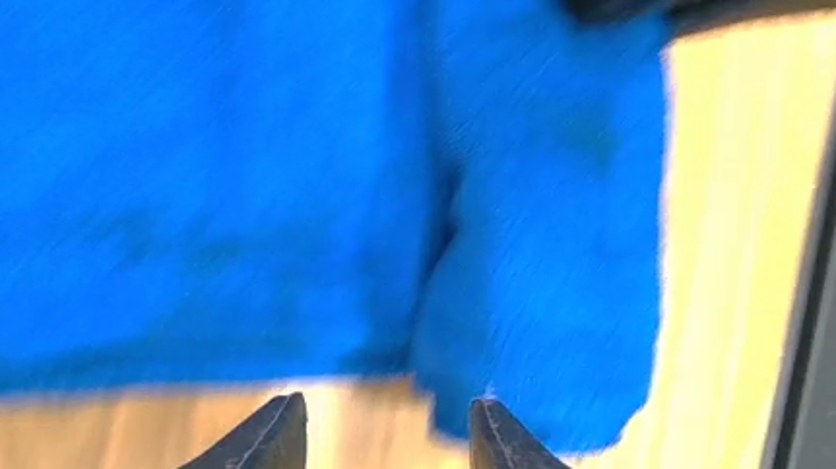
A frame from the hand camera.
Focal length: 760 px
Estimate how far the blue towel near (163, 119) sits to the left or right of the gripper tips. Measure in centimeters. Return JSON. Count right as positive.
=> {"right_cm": -4.8}
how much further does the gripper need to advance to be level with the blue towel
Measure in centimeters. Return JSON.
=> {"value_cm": 5.6}
